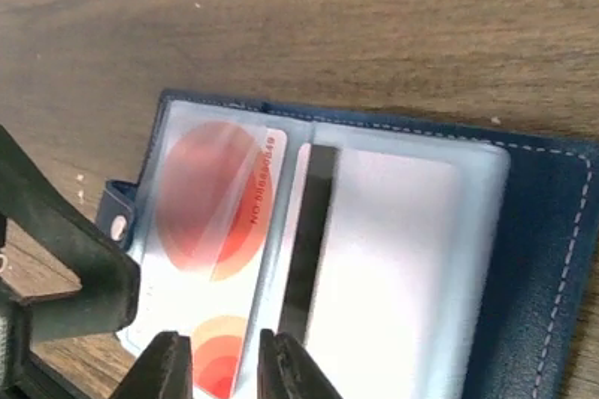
In which horizontal direction in the image should the gripper be moved to line up with the card holder at <547, 293>? Answer: right
Is the credit cards at <211, 196> aligned with the gripper to within 2 in, going by the line the gripper points along? Answer: yes
As seen in the frame, should the credit cards at <211, 196> be carried up or down to reach the card holder at <547, 293>? Answer: down
